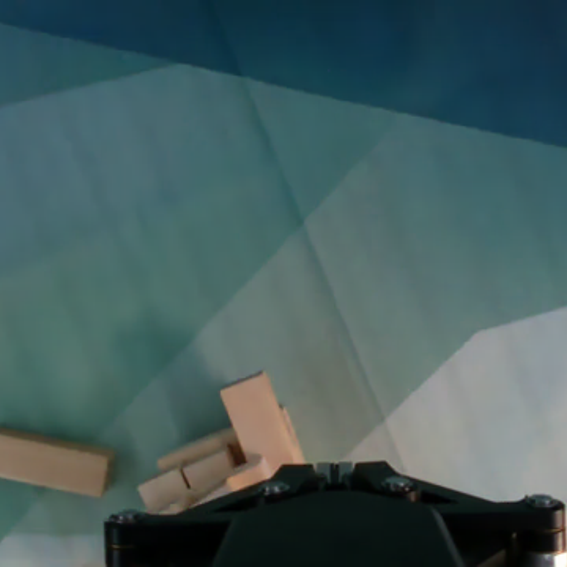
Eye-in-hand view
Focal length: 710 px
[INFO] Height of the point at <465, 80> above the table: 0.0cm
